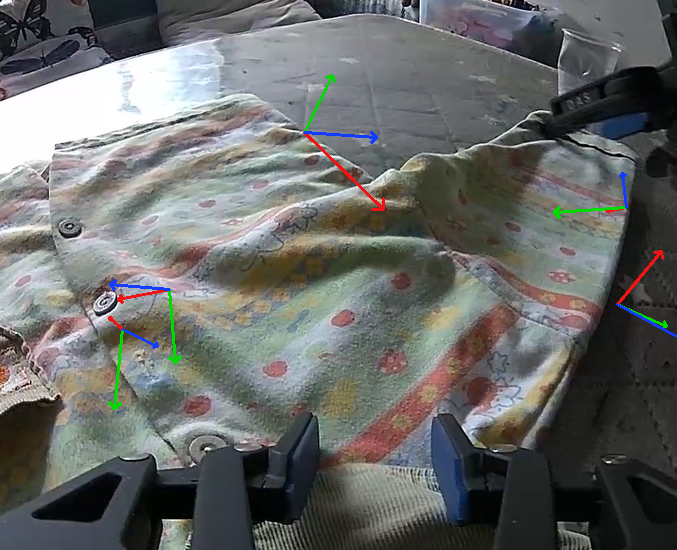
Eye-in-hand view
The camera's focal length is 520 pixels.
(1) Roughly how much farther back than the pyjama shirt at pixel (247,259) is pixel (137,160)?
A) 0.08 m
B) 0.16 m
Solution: A) 0.08 m
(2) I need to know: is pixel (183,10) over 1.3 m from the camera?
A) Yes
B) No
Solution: A) Yes
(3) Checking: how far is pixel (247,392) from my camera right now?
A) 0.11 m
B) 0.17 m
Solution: B) 0.17 m
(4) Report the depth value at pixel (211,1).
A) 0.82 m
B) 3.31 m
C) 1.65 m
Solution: C) 1.65 m
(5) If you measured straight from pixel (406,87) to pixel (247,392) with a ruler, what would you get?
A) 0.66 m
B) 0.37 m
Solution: B) 0.37 m
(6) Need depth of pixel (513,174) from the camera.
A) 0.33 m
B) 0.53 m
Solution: A) 0.33 m
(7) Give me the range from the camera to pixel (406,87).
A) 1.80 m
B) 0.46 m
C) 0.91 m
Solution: B) 0.46 m
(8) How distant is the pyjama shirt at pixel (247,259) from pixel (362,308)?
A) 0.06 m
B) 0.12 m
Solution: A) 0.06 m
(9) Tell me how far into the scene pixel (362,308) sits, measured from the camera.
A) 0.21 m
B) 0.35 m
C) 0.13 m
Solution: A) 0.21 m
